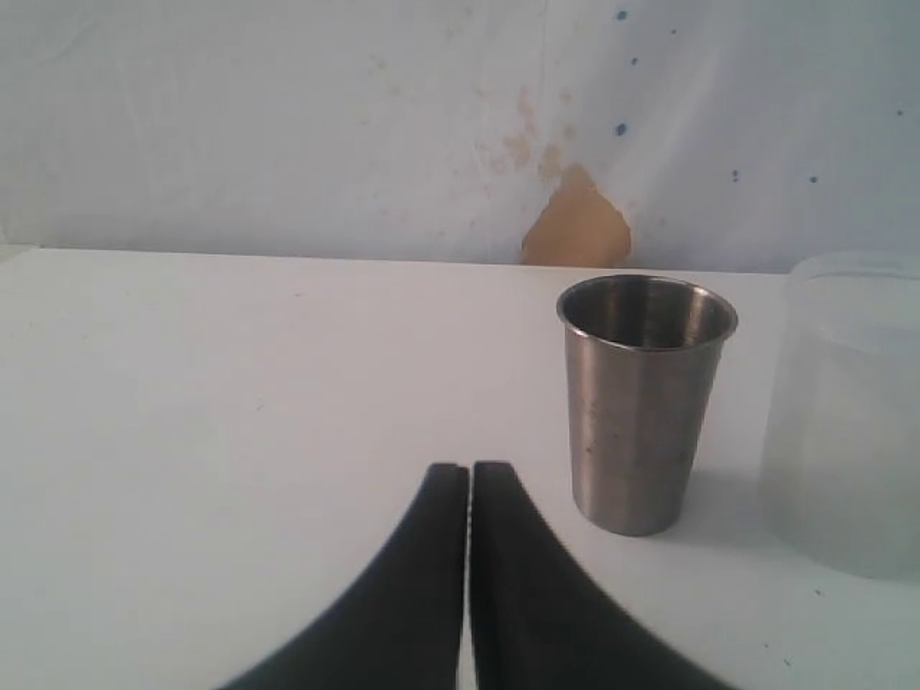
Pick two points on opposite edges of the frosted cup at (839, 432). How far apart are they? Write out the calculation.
Actual size: about 16.3 cm
Endpoints: (839, 255), (839, 569)
Size in pixels = 569 - 255 = 314 px
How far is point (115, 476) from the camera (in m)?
0.43
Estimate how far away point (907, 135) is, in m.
0.67
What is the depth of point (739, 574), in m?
0.36
